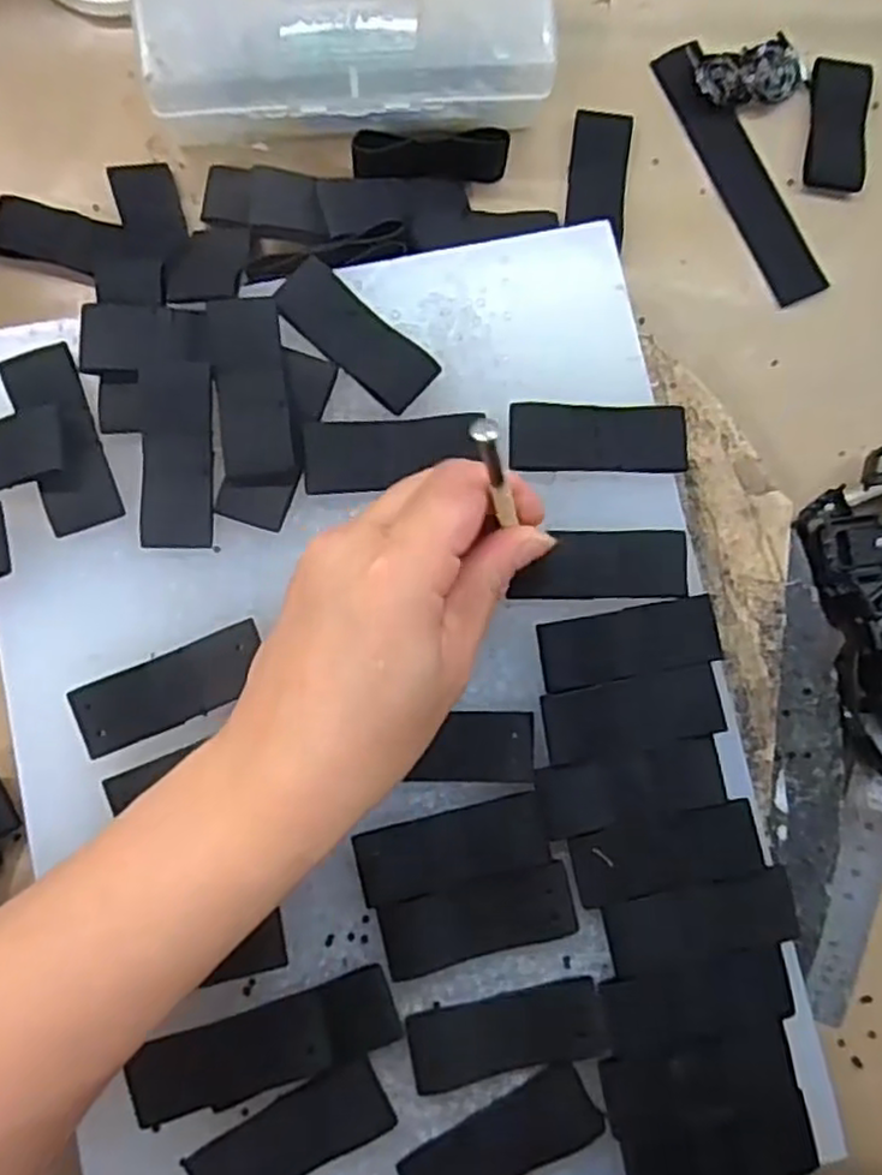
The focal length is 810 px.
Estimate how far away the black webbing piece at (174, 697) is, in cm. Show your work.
Opposite edges: (75, 720), (259, 644)
True size ≈ 7.0 cm
Size in the image = sqrt((259 - 75)^2 + (720 - 644)^2) = 199 px
Distance from the camera = focal length * true size / size in the image = 810 * 7.0 / 199 = 28.5 cm
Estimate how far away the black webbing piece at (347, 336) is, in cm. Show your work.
Opposite edges: (287, 278), (420, 393)
True size ≈ 6.7 cm
Size in the image = sqrt((420 - 287)^2 + (393 - 278)^2) = 176 px
Distance from the camera = focal length * true size / size in the image = 810 * 6.7 / 176 = 30.8 cm
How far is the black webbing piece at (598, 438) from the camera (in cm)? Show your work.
Opposite edges: (509, 437), (687, 440)
True size ≈ 6.8 cm
Size in the image = sqrt((687 - 509)^2 + (440 - 437)^2) = 178 px
Distance from the camera = focal length * true size / size in the image = 810 * 6.8 / 178 = 30.9 cm
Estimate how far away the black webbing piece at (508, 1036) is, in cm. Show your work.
Opposite edges: (410, 1057), (603, 1014)
True size ≈ 6.8 cm
Size in the image = sqrt((603 - 410)^2 + (1057 - 1014)^2) = 198 px
Distance from the camera = focal length * true size / size in the image = 810 * 6.8 / 198 = 27.8 cm
